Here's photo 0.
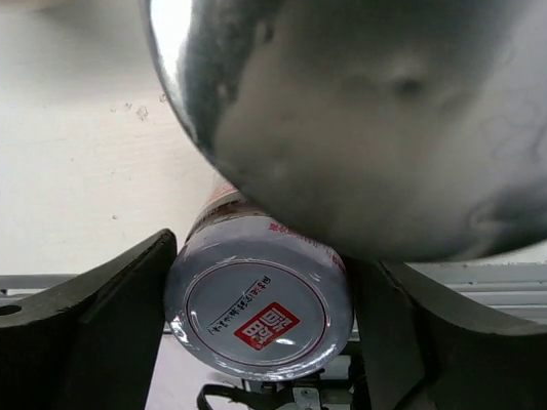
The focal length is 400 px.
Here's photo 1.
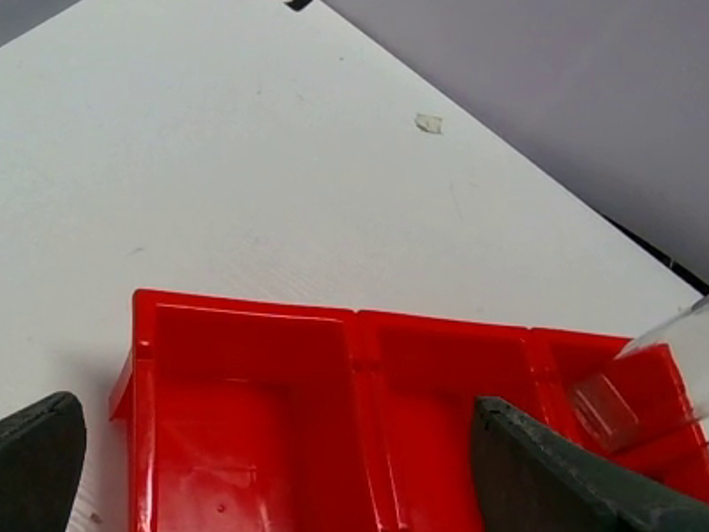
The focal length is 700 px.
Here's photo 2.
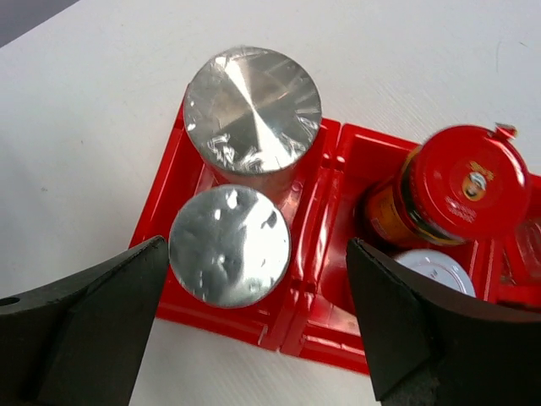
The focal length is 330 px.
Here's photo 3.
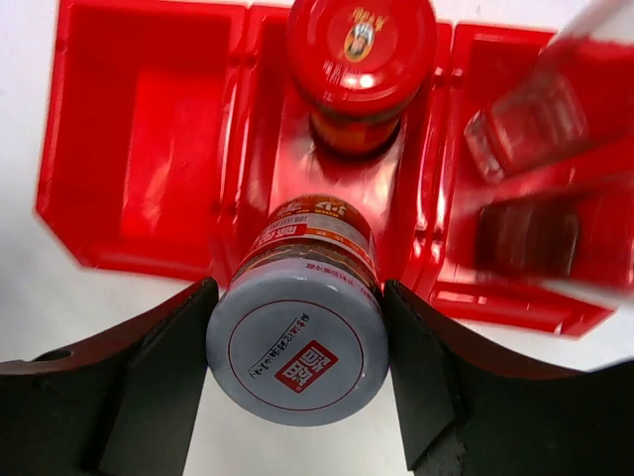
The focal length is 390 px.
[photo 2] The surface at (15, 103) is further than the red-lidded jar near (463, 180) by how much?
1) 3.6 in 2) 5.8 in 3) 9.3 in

2) 5.8 in

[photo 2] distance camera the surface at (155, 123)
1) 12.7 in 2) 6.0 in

1) 12.7 in

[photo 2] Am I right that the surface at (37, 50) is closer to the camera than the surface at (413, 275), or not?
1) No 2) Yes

1) No

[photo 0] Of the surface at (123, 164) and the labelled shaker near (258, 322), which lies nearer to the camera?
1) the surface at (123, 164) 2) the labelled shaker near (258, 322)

2) the labelled shaker near (258, 322)

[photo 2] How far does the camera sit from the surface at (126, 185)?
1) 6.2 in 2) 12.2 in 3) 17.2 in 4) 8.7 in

2) 12.2 in

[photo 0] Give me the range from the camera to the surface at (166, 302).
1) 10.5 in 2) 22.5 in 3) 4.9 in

3) 4.9 in

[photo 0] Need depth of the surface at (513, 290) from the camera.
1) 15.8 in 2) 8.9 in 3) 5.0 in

2) 8.9 in

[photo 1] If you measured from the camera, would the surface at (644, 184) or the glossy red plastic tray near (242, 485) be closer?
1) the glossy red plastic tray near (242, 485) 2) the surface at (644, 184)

1) the glossy red plastic tray near (242, 485)

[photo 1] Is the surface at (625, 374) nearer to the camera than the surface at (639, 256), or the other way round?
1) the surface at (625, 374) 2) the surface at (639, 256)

1) the surface at (625, 374)

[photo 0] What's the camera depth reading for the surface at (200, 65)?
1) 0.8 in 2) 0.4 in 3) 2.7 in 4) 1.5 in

4) 1.5 in

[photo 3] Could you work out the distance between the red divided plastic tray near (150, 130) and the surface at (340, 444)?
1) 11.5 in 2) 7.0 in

1) 11.5 in

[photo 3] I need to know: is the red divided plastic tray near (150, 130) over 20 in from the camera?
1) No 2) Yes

1) No

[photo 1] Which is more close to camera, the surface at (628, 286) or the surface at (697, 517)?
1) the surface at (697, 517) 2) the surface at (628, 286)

1) the surface at (697, 517)

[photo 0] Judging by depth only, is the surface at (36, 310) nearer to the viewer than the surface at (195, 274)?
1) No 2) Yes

2) Yes

